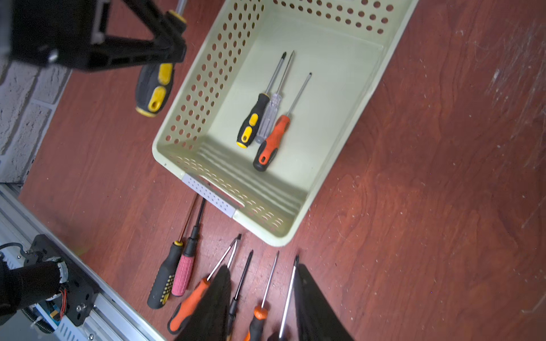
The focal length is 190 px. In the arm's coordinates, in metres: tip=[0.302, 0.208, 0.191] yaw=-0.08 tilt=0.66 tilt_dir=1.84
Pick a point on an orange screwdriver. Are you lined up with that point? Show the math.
Orange screwdriver: at (268, 149)
Where the gripper would land, going straight down: (293, 238)
Error right in the image ≈ -0.040 m
Error up in the image ≈ 0.101 m
Image right, in the arm's axes = (cos(yaw), sin(yaw)) = (cos(-0.08), sin(-0.08)) = (0.997, -0.080)
Image up, in the arm's axes = (-sin(yaw), cos(yaw)) = (0.080, 0.997)
Move = error right × image right + error up × image up = -0.040 × (0.997, -0.080) + 0.101 × (0.080, 0.997) = (-0.032, 0.104) m
New position = tip + move = (0.302, 0.208) + (-0.032, 0.104) = (0.270, 0.312) m
Length of the move = √((-0.032)² + 0.104²) = 0.109 m
Lined up (within 0.02 m)? 0.109 ≥ 0.02, so no
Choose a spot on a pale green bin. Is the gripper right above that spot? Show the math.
Pale green bin: at (342, 36)
Where the gripper would land, going straight down: (293, 238)
Error right in the image ≈ 0.068 m
Error up in the image ≈ 0.263 m
Image right, in the arm's axes = (cos(yaw), sin(yaw)) = (cos(-0.08), sin(-0.08)) = (0.997, -0.080)
Image up, in the arm's axes = (-sin(yaw), cos(yaw)) = (0.080, 0.997)
Move = error right × image right + error up × image up = 0.068 × (0.997, -0.080) + 0.263 × (0.080, 0.997) = (0.089, 0.257) m
New position = tip + move = (0.302, 0.208) + (0.089, 0.257) = (0.391, 0.465) m
Length of the move = √(0.089² + 0.257²) = 0.272 m
Lined up (within 0.02 m)? 0.272 ≥ 0.02, so no
